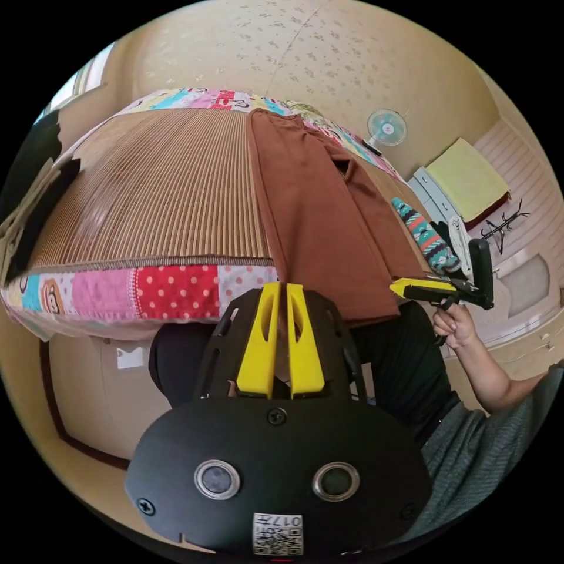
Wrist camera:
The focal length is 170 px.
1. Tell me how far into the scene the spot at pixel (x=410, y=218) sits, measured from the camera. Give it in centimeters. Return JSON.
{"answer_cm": 55.1}
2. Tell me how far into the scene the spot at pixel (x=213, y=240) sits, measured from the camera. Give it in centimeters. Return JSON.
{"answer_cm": 20.9}
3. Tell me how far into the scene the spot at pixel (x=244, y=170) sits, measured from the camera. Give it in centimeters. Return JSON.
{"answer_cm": 30.0}
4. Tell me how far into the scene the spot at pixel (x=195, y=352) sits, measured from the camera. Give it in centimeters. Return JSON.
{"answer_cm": 20.7}
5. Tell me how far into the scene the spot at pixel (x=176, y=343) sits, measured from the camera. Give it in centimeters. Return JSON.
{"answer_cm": 20.7}
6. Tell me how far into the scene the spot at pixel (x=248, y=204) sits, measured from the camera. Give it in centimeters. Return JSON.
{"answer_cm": 26.2}
